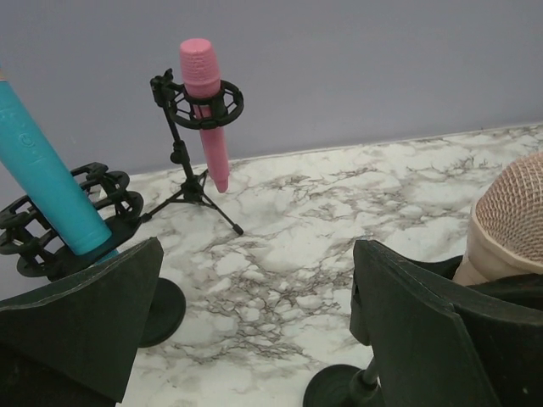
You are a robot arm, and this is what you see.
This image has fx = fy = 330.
> Tell me the distance from the viewpoint to the spot at (45, 90). Report lengths in inches. Answer in JSON.
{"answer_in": 22.1}
> Tell me the distance from the viewpoint to the spot at (302, 46). Report lengths in inches. Answer in JSON.
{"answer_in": 22.2}
> Tell me the distance from the viewpoint to the spot at (92, 75). Report lengths in inches. Answer in JSON.
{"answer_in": 21.8}
> Tell me the distance from the viewpoint to the spot at (299, 234). Report lengths in inches. Answer in JSON.
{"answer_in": 23.6}
> Tell me the distance from the viewpoint to the spot at (112, 43). Report lengths in inches. Answer in JSON.
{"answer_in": 20.5}
> Tell me the distance from the viewpoint to the spot at (441, 141). Report lengths in inches. Answer in JSON.
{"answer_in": 29.1}
> Let me know the depth of the spot at (395, 172). Report lengths in inches. Answer in JSON.
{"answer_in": 27.0}
